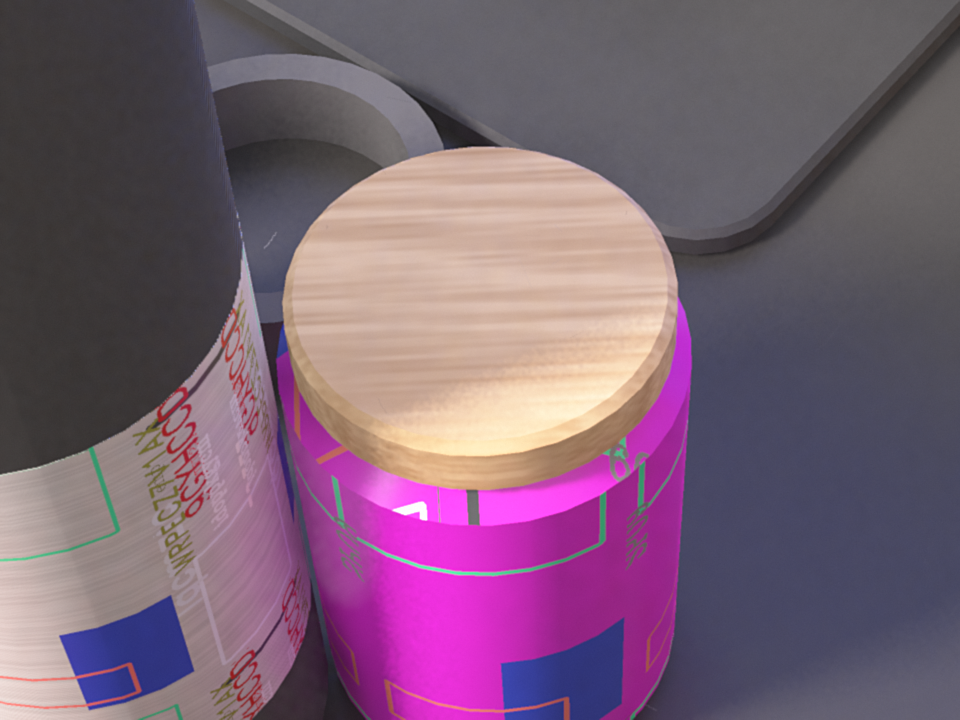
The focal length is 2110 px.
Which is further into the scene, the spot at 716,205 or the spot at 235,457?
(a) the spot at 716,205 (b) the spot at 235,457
(a)
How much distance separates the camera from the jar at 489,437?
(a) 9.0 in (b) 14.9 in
(b)
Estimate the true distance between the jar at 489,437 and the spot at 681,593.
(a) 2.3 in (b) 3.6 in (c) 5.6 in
(c)
